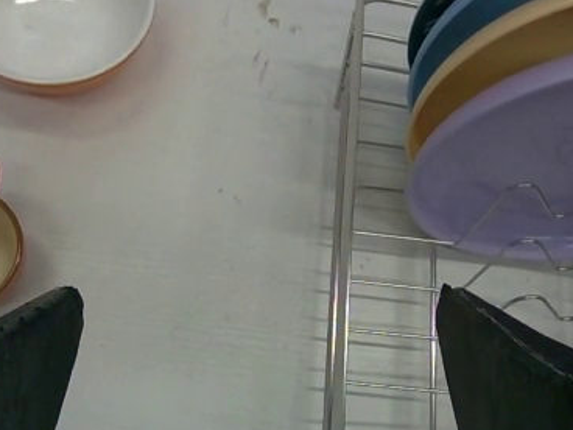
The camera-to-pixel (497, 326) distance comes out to 12 cm.
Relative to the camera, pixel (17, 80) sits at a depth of 32 cm.
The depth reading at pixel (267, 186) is 39 cm.
